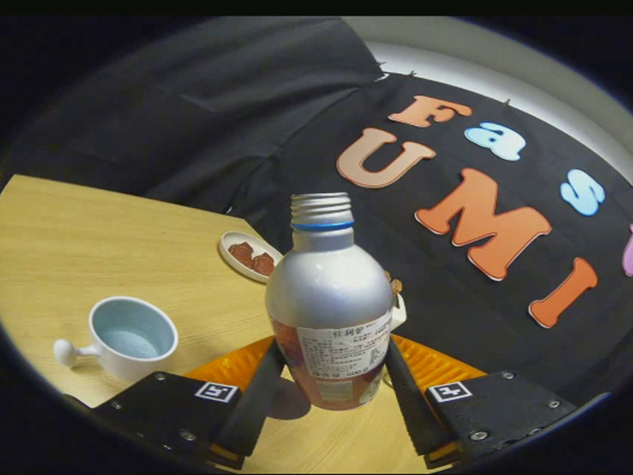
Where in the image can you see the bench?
(90, 238)

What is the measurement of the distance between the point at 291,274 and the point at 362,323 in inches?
1.50

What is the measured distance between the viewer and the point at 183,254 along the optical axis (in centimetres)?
42.3

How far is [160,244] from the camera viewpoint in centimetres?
38.8

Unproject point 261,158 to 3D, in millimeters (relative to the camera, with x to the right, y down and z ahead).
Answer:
(-206, -341, 865)

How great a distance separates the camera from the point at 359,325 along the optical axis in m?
0.095

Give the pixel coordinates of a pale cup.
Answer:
(131, 339)

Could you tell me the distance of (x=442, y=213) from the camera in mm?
671

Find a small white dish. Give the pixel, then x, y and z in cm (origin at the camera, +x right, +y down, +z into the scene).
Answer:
[247,254], at (-16.6, 4.5, 57.2)

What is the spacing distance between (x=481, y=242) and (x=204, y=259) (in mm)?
727

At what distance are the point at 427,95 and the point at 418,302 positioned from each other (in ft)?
2.903

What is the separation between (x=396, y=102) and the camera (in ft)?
2.590

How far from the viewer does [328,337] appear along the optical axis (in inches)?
3.74

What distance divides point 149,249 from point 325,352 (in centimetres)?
39.1

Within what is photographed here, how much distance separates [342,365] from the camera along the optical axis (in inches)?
3.97

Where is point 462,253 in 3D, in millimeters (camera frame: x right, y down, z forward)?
(426, 46, 626)

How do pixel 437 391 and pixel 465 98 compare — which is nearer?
pixel 437 391

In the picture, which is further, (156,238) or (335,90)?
(335,90)

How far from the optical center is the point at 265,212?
0.932 meters

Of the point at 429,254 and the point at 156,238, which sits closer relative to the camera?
the point at 156,238
